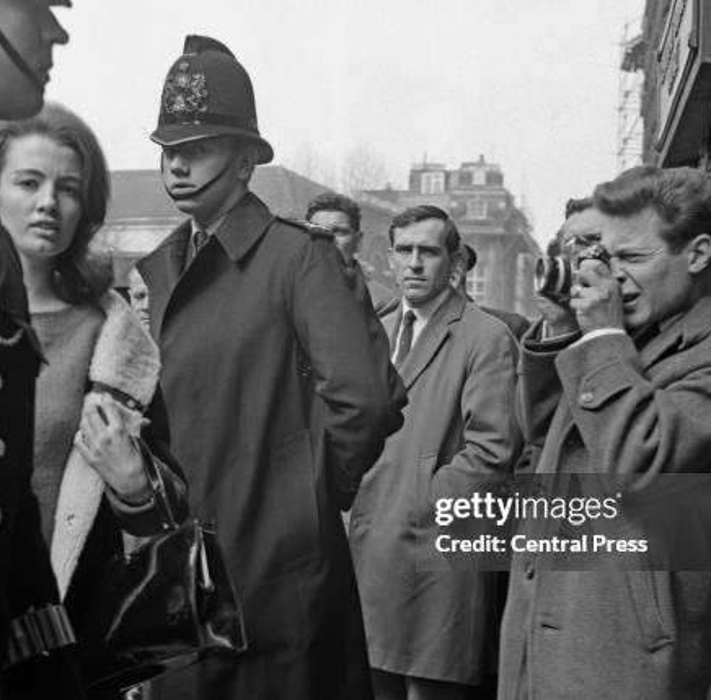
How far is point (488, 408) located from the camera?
172 inches

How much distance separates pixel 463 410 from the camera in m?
4.40

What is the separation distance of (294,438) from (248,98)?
63cm

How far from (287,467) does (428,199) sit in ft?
4.58

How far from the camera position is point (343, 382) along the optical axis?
325 centimetres

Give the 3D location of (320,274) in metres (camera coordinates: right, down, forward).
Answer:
(-0.07, -0.14, 3.29)

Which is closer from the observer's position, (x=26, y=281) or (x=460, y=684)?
(x=26, y=281)

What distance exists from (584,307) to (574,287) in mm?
46

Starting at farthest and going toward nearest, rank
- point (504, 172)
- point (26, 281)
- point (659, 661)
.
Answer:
point (504, 172)
point (659, 661)
point (26, 281)

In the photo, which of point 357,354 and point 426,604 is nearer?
point 357,354

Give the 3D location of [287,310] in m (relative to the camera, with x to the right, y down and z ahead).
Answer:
(-0.13, -0.07, 3.26)

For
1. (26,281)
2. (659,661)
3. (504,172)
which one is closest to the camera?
(26,281)

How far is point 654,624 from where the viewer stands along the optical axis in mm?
2934

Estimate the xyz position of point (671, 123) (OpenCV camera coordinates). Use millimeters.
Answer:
(860, -618, 4702)

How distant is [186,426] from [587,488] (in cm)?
72

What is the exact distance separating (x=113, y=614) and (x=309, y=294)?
1.12 m

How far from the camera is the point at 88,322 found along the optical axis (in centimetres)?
252

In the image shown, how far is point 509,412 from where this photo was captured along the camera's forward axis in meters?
4.37

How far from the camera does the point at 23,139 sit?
92.4 inches

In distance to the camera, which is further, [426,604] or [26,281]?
[426,604]

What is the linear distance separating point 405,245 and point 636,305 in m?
1.59

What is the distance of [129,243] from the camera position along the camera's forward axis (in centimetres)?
297

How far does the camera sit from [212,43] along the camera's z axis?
3003mm
